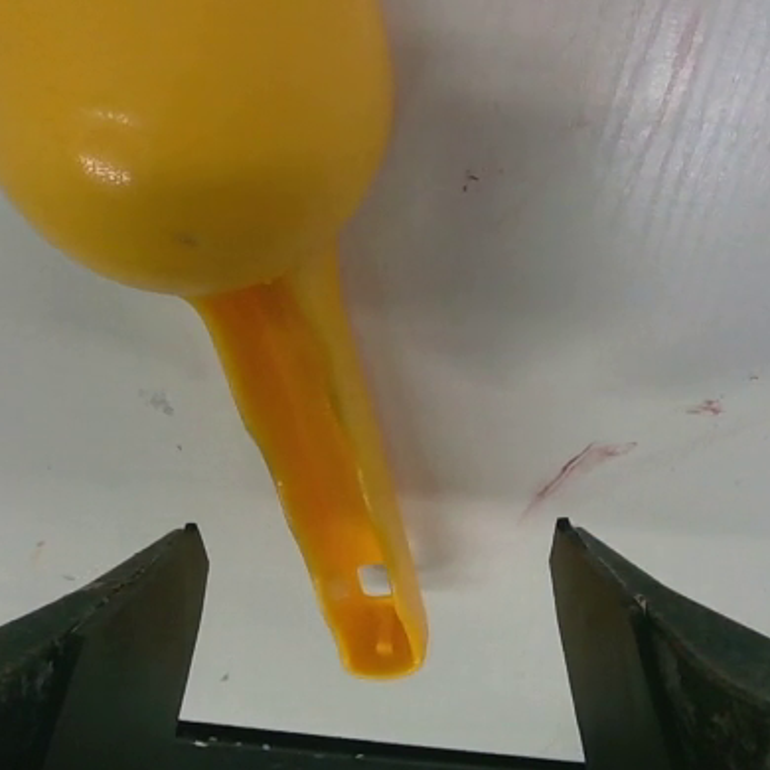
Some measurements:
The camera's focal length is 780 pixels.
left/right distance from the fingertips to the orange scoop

left: 0.8 inches

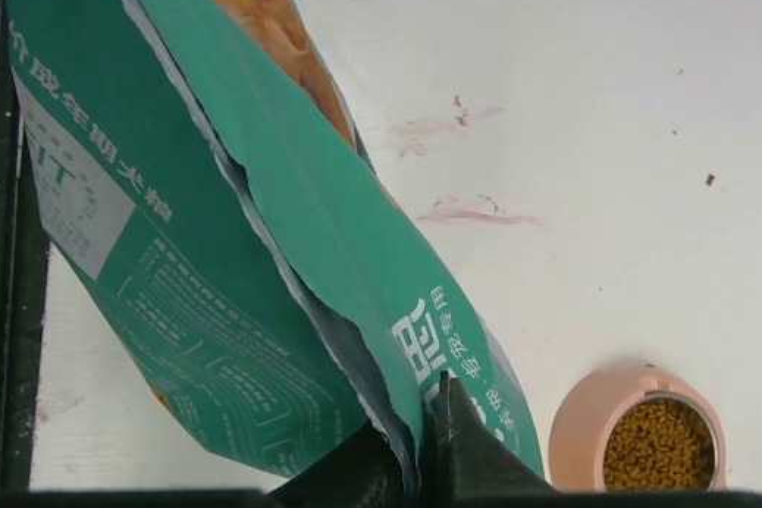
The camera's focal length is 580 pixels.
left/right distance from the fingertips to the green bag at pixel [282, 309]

left: 1.6 inches

